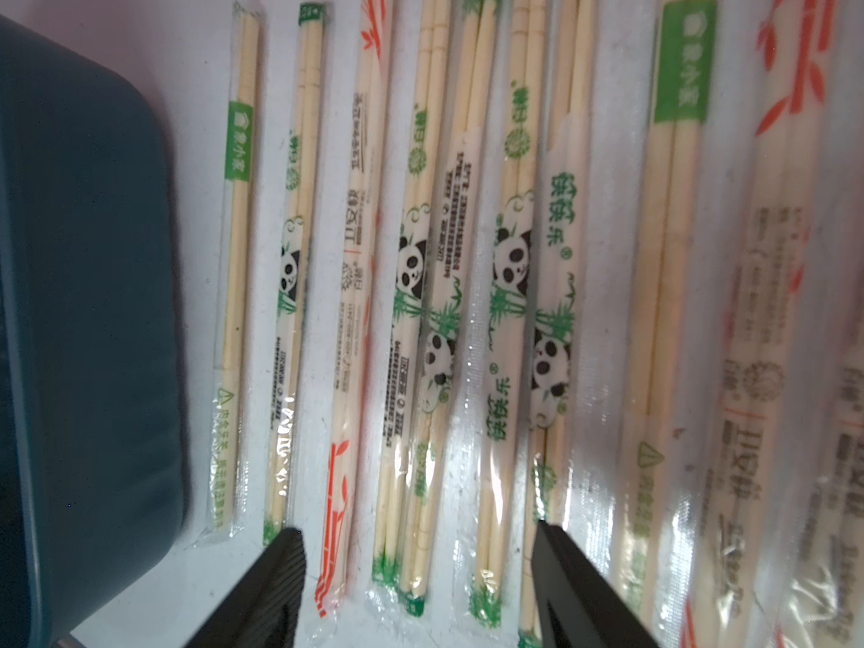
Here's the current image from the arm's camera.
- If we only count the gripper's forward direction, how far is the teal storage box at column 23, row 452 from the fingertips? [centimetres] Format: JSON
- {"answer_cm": 3.8}
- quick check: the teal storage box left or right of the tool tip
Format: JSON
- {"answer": "left"}
